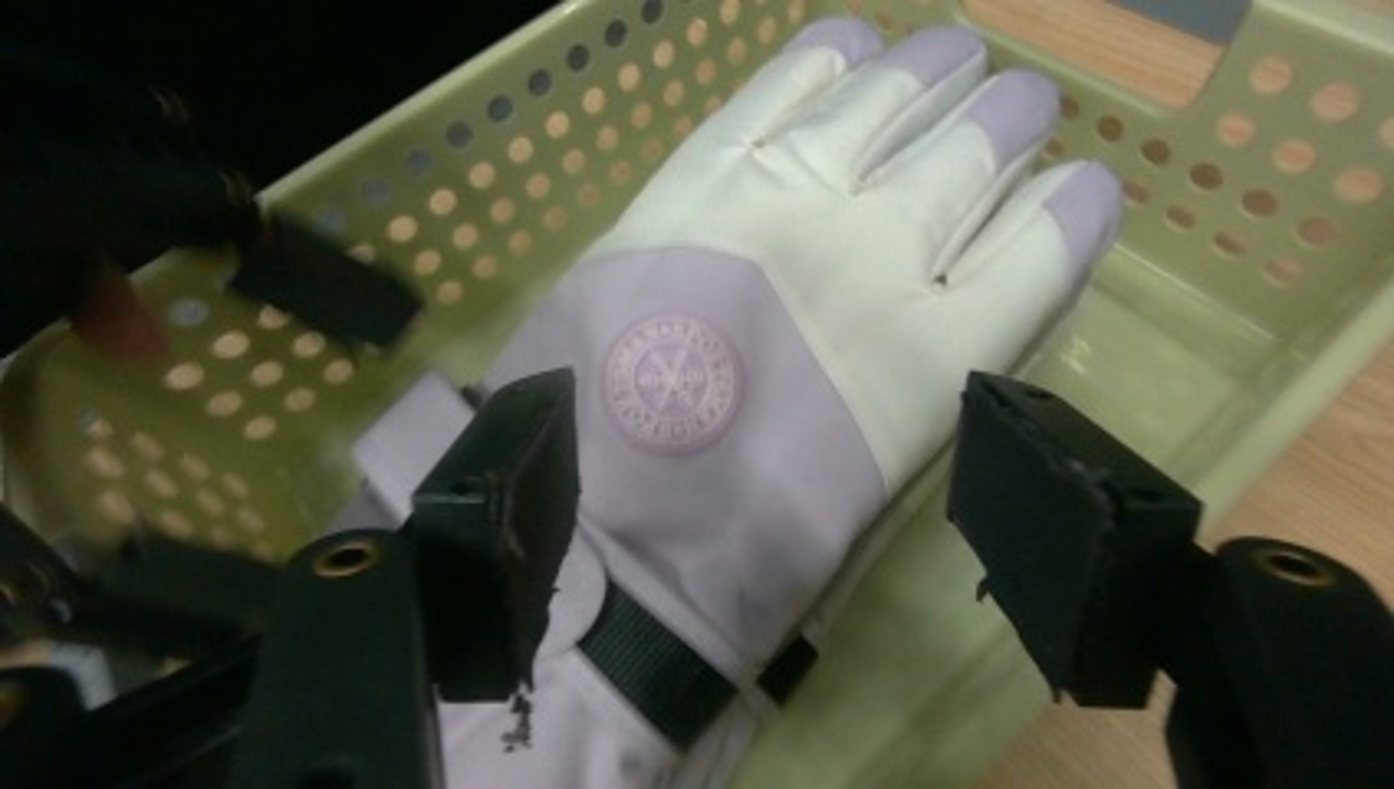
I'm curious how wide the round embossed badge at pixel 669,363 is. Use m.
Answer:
0.027m
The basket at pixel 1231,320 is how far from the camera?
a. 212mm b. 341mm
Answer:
a
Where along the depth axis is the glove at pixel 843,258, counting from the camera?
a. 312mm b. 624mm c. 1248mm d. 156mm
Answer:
d
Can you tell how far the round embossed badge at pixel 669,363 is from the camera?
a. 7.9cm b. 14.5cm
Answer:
b
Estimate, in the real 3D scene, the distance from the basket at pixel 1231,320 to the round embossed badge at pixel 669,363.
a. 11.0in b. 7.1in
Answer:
b
